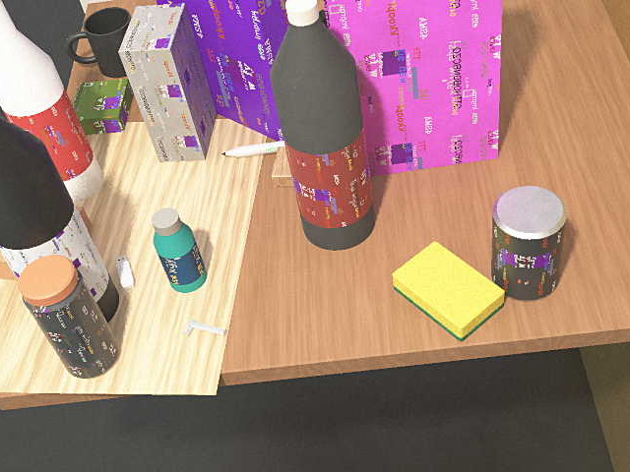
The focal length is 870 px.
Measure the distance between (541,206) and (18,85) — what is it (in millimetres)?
596

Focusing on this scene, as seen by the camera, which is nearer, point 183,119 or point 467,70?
point 467,70

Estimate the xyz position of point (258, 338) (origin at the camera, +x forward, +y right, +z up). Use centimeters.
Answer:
(95.7, -6.2, -11.3)

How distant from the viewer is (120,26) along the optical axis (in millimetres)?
1319

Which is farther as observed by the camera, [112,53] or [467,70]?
[112,53]

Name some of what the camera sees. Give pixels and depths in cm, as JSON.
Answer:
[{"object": "bottle", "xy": [323, 131], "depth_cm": 88.7}, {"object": "box", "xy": [169, 82], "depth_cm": 106.3}, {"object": "sponge", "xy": [448, 290], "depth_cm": 93.1}]

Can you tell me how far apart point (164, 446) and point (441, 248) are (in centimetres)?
94.0

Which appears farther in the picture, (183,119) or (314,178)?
(183,119)

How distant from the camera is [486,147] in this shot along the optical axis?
1.074m

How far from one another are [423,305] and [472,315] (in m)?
0.057

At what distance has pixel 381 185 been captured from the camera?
3.566ft

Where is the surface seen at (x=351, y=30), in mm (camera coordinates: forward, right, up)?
(935, 40, 220)

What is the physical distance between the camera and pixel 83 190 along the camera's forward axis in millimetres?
1131

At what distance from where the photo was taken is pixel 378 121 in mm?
1032

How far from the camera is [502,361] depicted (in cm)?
172.7

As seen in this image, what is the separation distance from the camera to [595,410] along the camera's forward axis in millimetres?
1629

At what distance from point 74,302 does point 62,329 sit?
3.5cm

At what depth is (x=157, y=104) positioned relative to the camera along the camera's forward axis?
1092 millimetres
